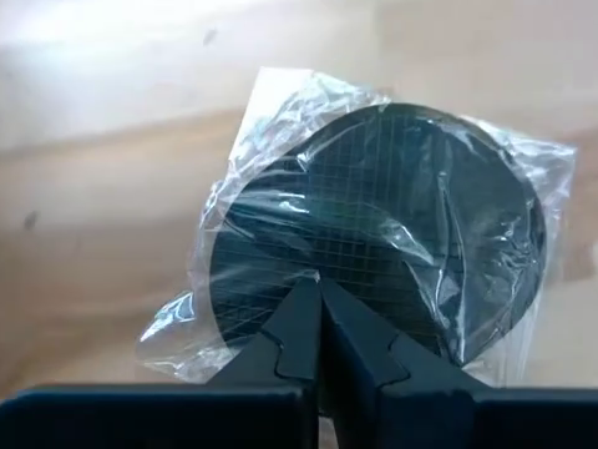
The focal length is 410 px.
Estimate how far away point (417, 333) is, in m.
0.101
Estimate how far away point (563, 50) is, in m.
0.115
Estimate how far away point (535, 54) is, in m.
0.116
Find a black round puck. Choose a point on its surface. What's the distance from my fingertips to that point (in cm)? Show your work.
Where the fingertips would meet: pixel (314, 298), depth ≈ 11.0 cm
Black round puck: pixel (399, 213), depth ≈ 10.7 cm
Forward = object depth - fingertip depth = 10.7 - 11.0 = -0.3 cm
Right of the fingertips ≈ 2.2 cm
Down from the fingertips ≈ -2.3 cm
Total distance = √(forward² + right² + down²) = √((-0.3)² + 2.2² + (-2.3)²) = 3.2 cm
